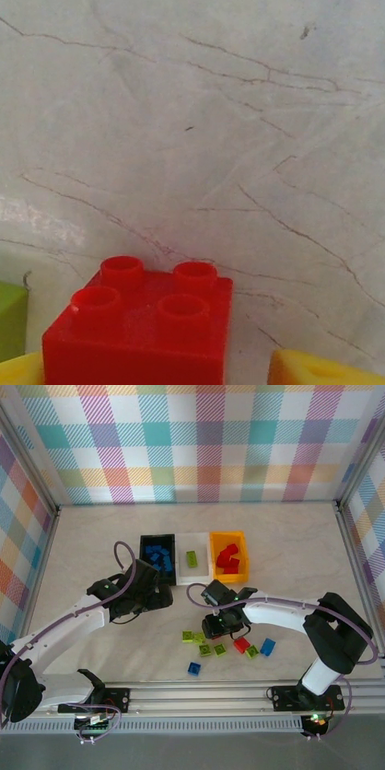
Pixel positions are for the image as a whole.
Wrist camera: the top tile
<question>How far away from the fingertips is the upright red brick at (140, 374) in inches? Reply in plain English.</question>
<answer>Measured at the fingertips, my distance to the upright red brick at (140, 374) is 1.0 inches.</answer>
